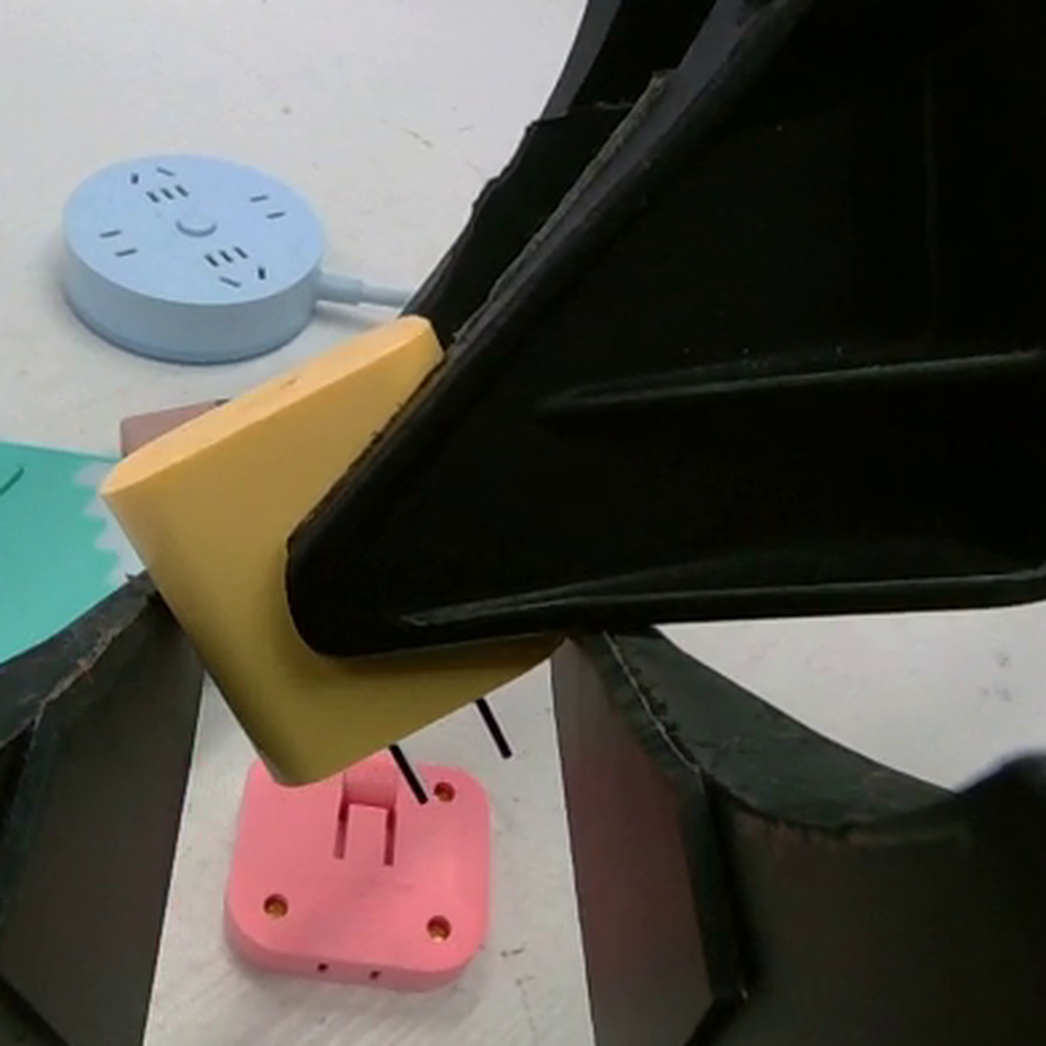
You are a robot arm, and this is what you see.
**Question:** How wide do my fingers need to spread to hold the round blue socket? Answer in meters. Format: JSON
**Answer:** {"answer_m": 0.094}

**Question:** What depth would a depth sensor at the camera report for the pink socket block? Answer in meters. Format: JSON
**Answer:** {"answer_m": 0.256}

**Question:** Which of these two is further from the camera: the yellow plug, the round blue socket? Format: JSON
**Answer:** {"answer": "round blue socket"}

